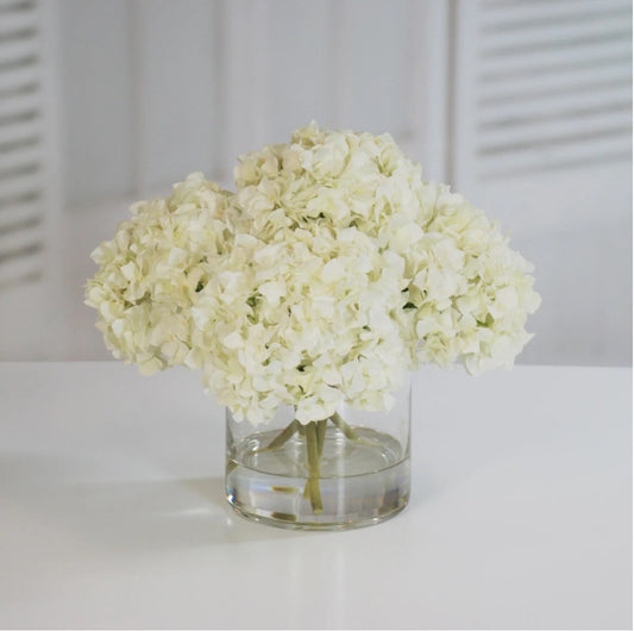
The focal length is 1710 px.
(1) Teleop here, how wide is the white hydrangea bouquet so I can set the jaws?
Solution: roughly 29.1 centimetres
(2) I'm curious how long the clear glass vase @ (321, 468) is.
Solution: roughly 12.8 centimetres
